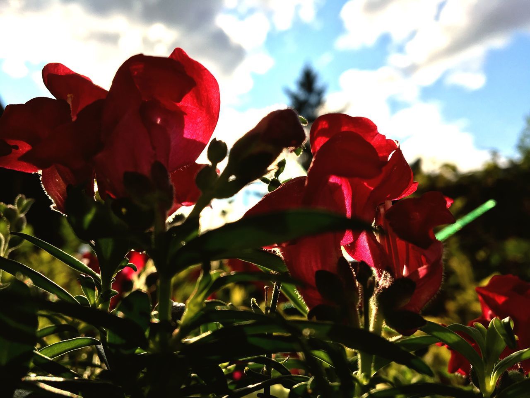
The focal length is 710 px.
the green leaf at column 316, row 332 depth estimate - 6 inches
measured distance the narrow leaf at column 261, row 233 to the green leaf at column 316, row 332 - 1 inch
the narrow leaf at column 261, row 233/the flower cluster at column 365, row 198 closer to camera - the narrow leaf
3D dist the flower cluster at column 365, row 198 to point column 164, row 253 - 2 inches
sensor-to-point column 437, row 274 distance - 7 inches
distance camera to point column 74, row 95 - 7 inches
